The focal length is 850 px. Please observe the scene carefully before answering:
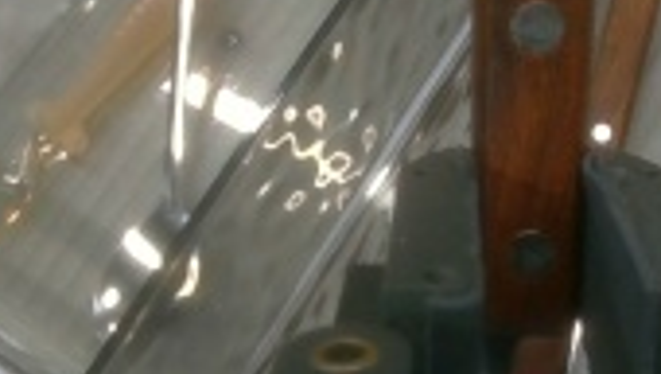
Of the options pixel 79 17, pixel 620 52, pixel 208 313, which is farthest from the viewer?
pixel 79 17

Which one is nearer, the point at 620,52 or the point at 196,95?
the point at 620,52

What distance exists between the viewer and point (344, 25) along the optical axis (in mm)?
230

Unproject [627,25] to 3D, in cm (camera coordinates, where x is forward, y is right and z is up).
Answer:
(26.9, 9.9, 5.4)

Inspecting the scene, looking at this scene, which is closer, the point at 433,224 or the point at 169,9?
the point at 433,224

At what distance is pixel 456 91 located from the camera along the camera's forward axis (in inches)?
8.56

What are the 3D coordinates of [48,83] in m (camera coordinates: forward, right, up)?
(0.339, -0.105, 0.040)

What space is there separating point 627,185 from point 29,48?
0.307 m

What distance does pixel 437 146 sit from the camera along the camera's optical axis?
0.222 meters

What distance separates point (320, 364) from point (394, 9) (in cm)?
19.6

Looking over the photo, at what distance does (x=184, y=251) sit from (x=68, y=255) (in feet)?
0.352

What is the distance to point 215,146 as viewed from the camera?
0.309 meters

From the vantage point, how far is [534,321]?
87 millimetres

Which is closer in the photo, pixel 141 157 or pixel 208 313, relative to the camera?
pixel 208 313

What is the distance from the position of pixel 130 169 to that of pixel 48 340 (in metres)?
0.063

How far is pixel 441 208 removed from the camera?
0.276ft

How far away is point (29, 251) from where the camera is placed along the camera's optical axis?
313 mm

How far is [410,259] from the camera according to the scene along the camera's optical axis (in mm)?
76

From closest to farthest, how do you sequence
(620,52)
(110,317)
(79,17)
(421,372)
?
(421,372), (620,52), (110,317), (79,17)

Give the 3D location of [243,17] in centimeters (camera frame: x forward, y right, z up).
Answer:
(32.8, -3.2, 6.4)

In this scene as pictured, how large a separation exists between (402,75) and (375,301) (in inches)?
7.93

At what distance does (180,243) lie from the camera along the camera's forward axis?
21.5cm
